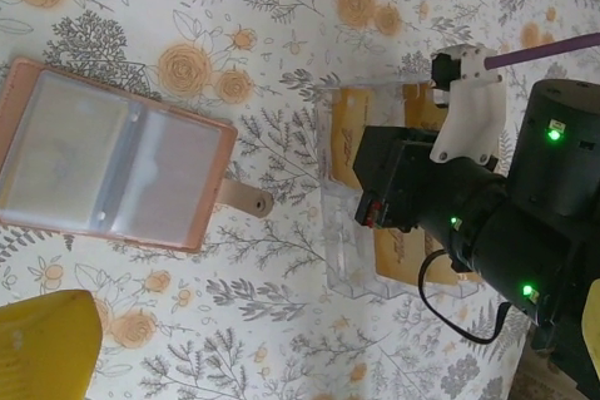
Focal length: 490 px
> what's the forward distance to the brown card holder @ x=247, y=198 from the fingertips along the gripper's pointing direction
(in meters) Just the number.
0.253
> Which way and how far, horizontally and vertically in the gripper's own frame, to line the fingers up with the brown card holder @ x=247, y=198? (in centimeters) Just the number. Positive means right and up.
(-6.9, -14.5)
